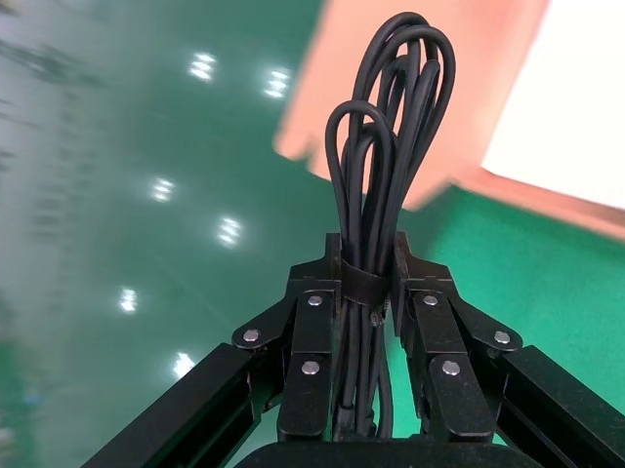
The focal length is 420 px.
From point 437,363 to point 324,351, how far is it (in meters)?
0.03

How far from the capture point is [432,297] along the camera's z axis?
11.7 centimetres

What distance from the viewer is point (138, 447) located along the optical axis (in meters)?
0.08

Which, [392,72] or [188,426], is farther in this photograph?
[392,72]

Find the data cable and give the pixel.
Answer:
(387, 146)

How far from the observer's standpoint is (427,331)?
10.2 cm

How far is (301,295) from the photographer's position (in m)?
0.12

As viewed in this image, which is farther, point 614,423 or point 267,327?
point 267,327

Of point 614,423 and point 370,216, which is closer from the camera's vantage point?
point 614,423

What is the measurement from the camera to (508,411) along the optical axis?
0.10 meters

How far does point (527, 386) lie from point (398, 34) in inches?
4.21

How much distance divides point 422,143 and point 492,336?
0.227ft

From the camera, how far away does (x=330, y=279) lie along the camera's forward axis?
5.16 inches

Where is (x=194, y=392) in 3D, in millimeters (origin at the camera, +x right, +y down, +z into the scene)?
(-24, 33, 89)

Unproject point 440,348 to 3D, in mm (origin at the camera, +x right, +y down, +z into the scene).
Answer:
(30, 27, 96)

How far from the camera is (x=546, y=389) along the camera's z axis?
0.281ft

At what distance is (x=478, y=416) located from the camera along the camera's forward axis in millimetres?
78
